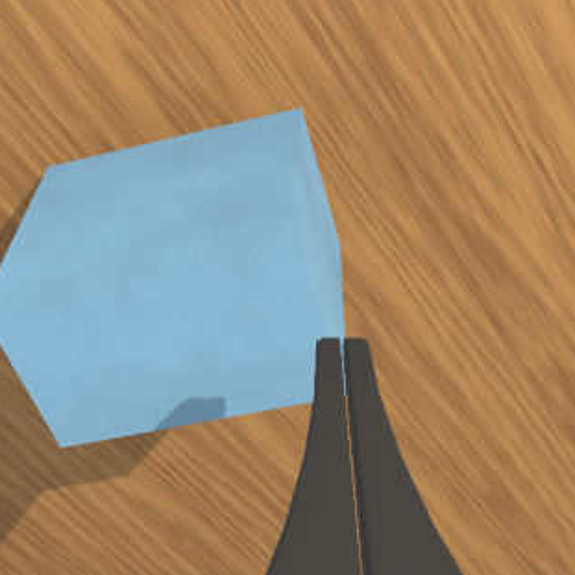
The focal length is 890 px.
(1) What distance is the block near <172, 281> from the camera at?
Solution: Roughly 17.4 cm.
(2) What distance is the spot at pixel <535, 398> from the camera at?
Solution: Roughly 27.1 cm.
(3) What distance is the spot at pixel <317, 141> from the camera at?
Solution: Roughly 21.9 cm.
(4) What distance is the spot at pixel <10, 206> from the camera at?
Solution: Roughly 23.2 cm.
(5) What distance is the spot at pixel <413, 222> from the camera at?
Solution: Roughly 23.3 cm.
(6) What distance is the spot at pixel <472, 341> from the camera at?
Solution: Roughly 25.7 cm.
